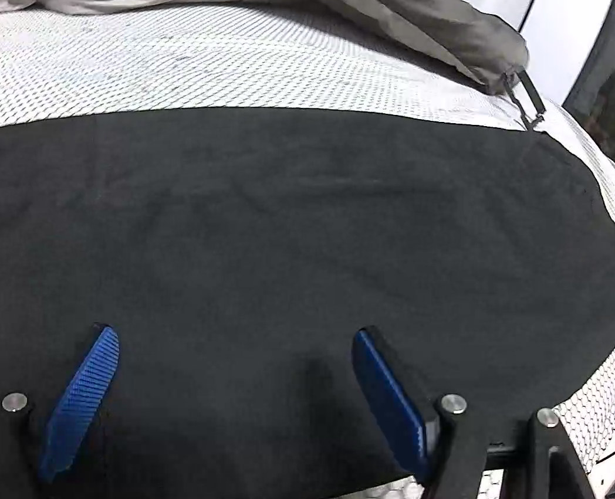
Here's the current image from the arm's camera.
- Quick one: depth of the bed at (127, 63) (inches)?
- Around 12.7 inches
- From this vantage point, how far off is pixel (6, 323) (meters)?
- Around 0.117 meters
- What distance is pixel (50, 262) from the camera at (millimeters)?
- Around 145 millimeters
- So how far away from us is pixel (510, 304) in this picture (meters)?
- Around 0.230 meters
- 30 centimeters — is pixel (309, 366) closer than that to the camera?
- Yes
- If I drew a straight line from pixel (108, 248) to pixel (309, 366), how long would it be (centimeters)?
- Around 11.4 centimeters
